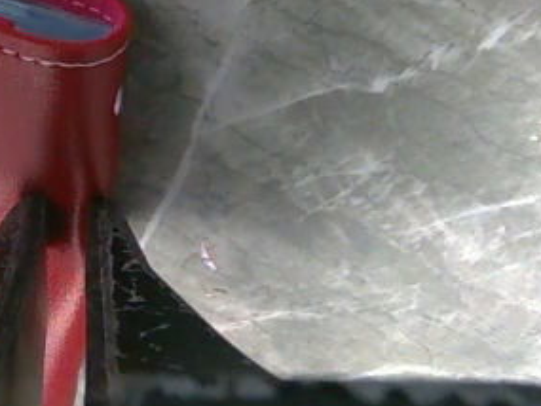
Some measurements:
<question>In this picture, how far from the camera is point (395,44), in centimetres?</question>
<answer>11.6 centimetres.</answer>
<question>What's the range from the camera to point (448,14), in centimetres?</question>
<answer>11.1 centimetres.</answer>
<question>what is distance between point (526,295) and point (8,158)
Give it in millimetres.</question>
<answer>83 millimetres.</answer>
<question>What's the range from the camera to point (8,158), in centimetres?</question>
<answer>13.0 centimetres.</answer>
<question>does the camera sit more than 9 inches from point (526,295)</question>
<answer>No.</answer>
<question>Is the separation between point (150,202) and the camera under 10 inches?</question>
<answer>Yes.</answer>
